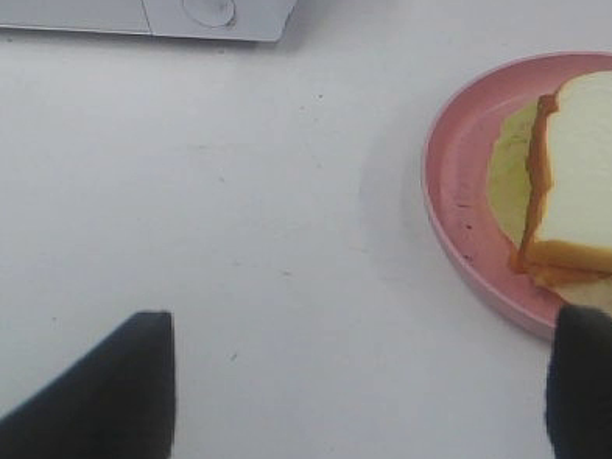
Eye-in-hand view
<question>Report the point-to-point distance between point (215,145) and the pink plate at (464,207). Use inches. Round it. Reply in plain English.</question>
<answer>I get 7 inches.</answer>
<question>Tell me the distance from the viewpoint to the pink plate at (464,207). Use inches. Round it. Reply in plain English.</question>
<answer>Its depth is about 18 inches.</answer>
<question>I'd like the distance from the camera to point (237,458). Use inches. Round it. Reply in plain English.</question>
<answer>15 inches or so.</answer>
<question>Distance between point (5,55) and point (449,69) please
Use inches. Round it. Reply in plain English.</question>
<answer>~13 inches</answer>
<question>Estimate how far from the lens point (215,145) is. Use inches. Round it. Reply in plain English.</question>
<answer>Depth: 20 inches.</answer>
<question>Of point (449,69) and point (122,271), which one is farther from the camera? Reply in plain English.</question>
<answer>Point (449,69) is more distant.</answer>
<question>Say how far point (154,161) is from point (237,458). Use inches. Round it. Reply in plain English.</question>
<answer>I'd say 8 inches.</answer>
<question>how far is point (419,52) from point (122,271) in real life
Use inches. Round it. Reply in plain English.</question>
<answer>Just about 10 inches.</answer>
